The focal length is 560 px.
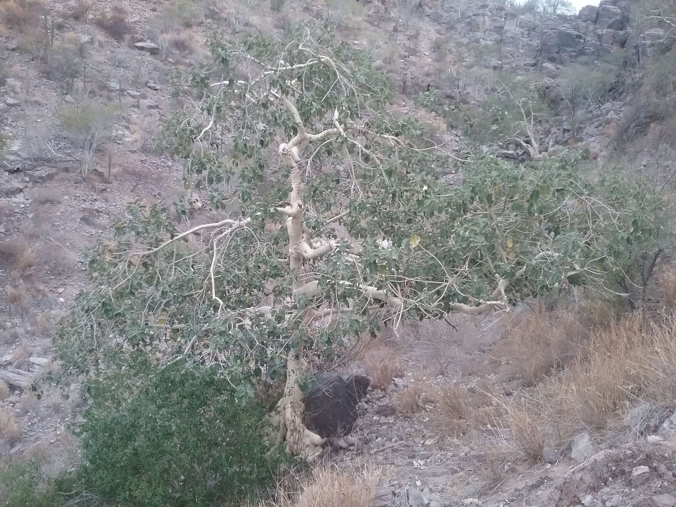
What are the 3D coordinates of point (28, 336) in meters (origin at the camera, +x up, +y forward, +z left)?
(-1.54, 10.34, 5.76)

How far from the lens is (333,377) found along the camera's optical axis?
20.5 ft

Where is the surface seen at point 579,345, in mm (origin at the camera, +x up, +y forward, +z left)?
(-930, 5629, -2444)

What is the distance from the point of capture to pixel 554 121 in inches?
795

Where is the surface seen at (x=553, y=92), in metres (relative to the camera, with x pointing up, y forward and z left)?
(6.29, 21.70, -8.42)

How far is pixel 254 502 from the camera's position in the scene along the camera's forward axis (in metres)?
4.61

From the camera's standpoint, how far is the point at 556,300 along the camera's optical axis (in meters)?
7.05

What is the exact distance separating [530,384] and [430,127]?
4516 millimetres

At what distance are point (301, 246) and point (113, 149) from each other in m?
11.6

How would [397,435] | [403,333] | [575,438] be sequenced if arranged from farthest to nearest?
[403,333] → [397,435] → [575,438]

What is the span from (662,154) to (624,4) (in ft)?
63.1

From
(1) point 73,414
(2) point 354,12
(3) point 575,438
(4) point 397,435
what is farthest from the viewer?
(2) point 354,12

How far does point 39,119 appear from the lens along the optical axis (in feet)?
49.9

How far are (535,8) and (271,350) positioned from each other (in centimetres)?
3406

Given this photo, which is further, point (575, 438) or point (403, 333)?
point (403, 333)

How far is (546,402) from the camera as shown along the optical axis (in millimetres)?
4773

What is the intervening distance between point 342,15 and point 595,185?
22872mm

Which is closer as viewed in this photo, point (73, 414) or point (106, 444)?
point (106, 444)

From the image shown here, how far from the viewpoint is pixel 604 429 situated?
13.1ft

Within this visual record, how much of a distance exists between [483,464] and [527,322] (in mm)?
3569

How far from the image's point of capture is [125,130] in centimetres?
1592

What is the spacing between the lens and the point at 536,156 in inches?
314

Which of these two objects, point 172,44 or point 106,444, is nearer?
point 106,444
